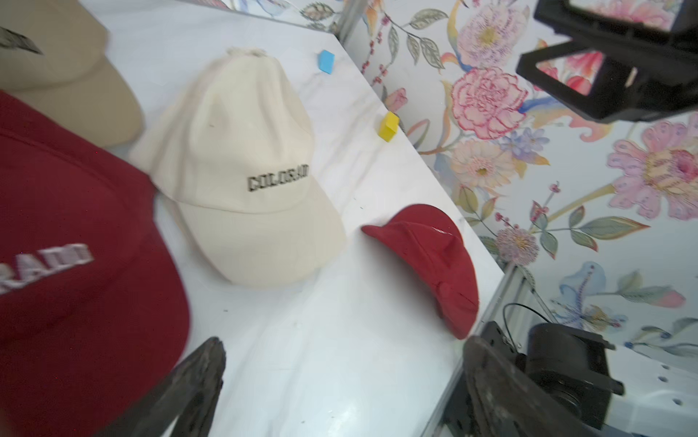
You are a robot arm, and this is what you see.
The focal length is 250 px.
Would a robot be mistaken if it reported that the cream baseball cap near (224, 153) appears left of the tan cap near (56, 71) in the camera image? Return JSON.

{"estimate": "yes"}

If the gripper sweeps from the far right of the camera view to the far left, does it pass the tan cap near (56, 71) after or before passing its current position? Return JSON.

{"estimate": "after"}

